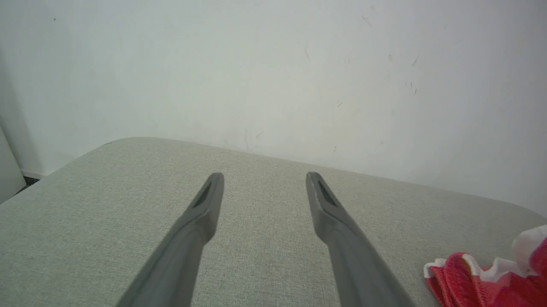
- farther object (the pale wall seen at <274, 63> | pixel <269, 224>): The pale wall seen at <274, 63>.
- distance between pixel <142, 223> and the pale wall seen at <274, 63>: 45.2 cm.
- camera-to-pixel <264, 172> distance: 39.3 cm.
